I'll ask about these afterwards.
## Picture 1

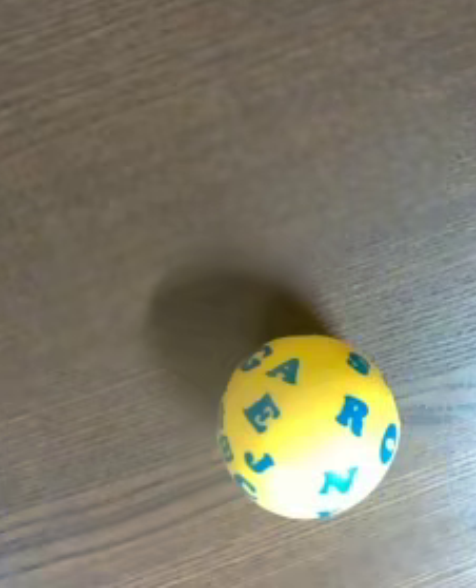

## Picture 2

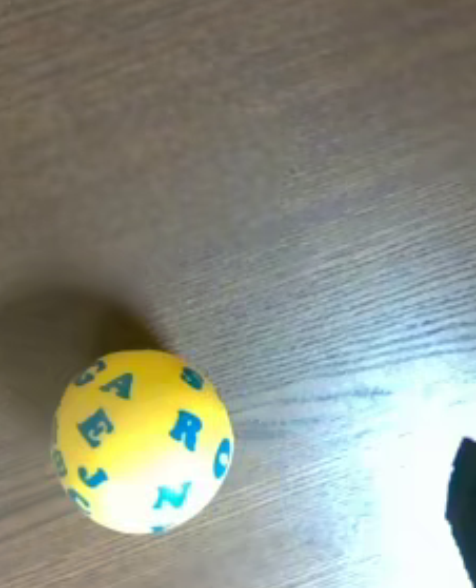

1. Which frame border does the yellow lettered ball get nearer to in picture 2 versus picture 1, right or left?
Left
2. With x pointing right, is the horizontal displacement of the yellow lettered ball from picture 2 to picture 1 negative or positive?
Positive
